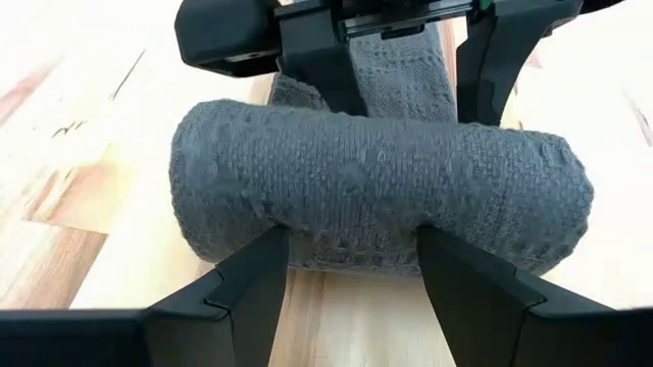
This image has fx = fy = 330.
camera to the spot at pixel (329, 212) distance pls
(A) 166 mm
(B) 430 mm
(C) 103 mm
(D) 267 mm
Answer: C
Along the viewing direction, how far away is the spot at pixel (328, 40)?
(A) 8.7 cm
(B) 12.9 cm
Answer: B
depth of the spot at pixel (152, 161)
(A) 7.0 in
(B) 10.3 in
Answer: A
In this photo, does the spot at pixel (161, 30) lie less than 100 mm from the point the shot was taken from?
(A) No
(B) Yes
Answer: A
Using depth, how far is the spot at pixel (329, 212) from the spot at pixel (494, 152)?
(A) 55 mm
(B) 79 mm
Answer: A
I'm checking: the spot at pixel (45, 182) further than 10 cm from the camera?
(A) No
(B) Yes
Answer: B
